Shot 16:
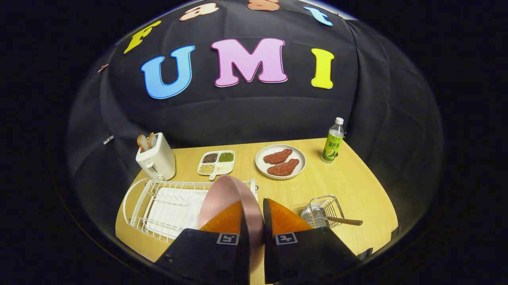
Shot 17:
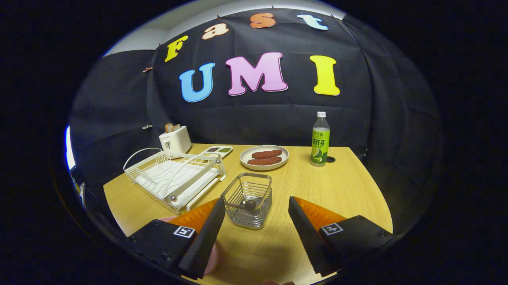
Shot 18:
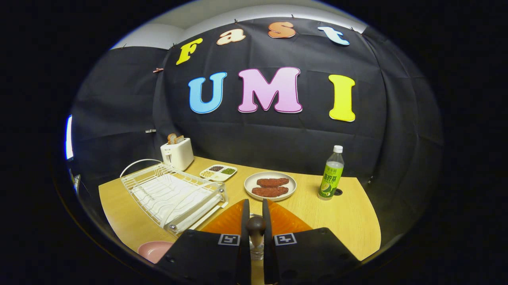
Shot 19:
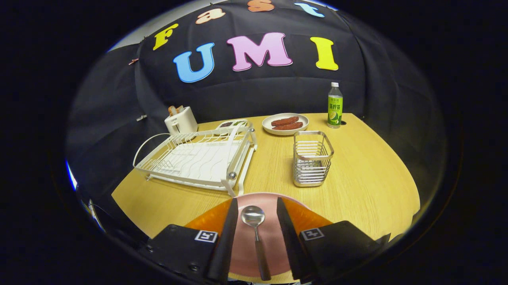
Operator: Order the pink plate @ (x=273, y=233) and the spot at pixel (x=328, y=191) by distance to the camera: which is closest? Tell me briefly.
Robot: The pink plate @ (x=273, y=233).
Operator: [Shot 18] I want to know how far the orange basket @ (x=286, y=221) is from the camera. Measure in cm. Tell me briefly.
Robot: Depth: 9.1 cm.
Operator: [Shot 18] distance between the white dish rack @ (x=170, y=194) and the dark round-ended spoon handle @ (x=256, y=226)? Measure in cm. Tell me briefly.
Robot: Around 46.2 cm, point to point.
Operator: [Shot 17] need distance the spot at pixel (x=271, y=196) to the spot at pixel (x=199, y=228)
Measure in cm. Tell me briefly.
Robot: They're about 22.9 cm apart.
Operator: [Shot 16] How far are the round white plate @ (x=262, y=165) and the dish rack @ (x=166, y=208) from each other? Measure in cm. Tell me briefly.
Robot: Somewhere around 40.2 cm.
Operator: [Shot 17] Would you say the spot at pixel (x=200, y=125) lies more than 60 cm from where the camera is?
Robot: yes
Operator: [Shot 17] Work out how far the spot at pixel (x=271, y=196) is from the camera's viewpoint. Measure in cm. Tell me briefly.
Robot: The spot at pixel (x=271, y=196) sits about 28.3 cm away.
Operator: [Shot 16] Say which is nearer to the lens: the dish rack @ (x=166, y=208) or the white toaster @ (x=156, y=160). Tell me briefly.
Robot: The closer one is the dish rack.
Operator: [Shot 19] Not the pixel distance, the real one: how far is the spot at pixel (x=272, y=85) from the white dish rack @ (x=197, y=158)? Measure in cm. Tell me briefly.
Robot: roughly 57.6 cm
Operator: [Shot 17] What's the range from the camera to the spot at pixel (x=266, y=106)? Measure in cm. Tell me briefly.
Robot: The spot at pixel (x=266, y=106) sits about 66.7 cm away.
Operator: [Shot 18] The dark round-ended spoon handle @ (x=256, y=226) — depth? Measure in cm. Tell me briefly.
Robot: It's about 8.0 cm away.
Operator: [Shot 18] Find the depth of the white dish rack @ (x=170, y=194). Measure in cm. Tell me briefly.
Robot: It's about 37.8 cm away.
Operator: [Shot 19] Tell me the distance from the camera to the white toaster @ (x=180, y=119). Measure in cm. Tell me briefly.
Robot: Roughly 51.7 cm.
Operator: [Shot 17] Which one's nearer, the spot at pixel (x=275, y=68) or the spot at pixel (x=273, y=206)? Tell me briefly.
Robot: Pretty sure it's the spot at pixel (x=273, y=206).
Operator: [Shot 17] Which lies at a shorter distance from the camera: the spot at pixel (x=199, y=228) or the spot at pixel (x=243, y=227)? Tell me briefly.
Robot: The spot at pixel (x=199, y=228) is closer.
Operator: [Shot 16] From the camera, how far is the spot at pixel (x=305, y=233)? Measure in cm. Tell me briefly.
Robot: Its depth is about 6.2 cm.
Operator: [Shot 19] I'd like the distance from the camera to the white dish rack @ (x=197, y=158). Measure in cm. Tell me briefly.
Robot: Estimated at 41.3 cm.
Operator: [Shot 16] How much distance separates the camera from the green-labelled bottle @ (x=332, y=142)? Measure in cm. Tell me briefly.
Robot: 42.4 cm or so.
